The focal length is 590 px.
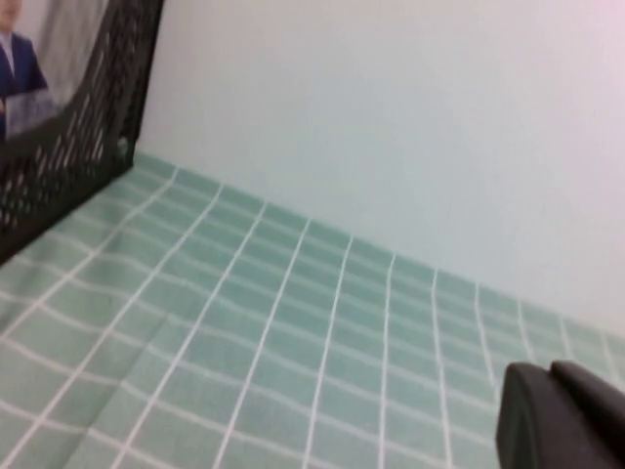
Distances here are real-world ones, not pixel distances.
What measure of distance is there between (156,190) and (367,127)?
219 mm

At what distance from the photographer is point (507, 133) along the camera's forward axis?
57.8 cm

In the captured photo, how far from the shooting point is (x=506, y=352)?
1.830ft

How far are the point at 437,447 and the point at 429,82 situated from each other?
1.090 ft

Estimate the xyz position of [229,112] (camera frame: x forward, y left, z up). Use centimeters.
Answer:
(60.8, 7.8, 13.2)

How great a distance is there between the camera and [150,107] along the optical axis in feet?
2.027

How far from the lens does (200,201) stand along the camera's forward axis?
59.2cm

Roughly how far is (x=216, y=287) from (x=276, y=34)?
253mm

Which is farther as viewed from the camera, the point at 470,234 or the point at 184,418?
the point at 470,234

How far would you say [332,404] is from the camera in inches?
16.22

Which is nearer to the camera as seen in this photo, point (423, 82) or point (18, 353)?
point (18, 353)

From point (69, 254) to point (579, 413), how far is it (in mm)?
419

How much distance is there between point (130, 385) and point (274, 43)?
355mm

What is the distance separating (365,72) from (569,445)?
52.2 centimetres

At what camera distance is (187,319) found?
433 mm

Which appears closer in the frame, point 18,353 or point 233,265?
point 18,353

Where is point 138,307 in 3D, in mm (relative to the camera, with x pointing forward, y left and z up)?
(423, 119, -47)

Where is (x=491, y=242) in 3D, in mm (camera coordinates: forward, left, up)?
(639, -202, -2)

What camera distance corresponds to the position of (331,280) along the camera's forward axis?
556 millimetres

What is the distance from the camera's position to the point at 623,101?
0.549 metres

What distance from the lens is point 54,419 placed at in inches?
12.53
